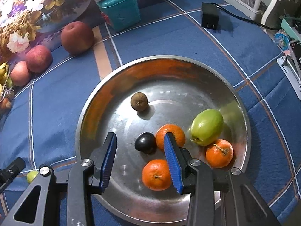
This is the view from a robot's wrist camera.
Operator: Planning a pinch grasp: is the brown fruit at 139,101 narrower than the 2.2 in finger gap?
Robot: yep
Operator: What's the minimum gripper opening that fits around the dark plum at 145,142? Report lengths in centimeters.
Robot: 2.8 cm
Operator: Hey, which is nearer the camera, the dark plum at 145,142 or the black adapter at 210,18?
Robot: the dark plum
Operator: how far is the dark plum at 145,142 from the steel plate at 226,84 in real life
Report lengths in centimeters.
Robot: 13.5 cm
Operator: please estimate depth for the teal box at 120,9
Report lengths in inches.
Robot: 10.0 in
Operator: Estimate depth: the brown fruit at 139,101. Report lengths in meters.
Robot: 0.194 m
